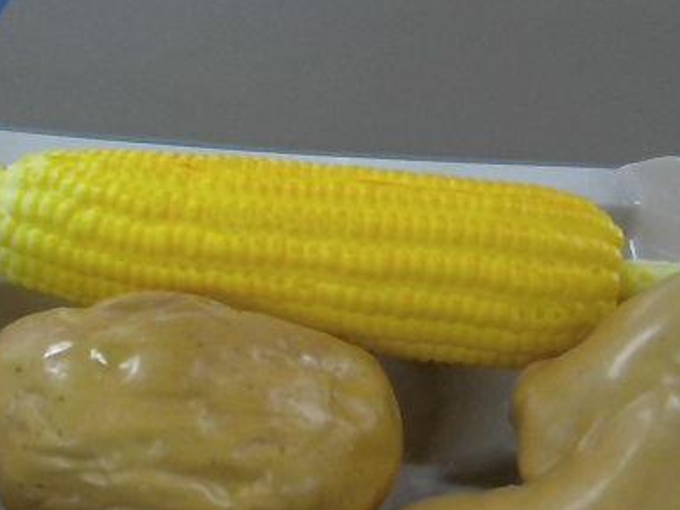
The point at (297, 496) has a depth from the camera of 15.9 cm.
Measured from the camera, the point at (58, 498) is 15.6 cm away.
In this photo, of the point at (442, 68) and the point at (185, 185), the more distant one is the point at (442, 68).
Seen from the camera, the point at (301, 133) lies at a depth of 32.2 cm.
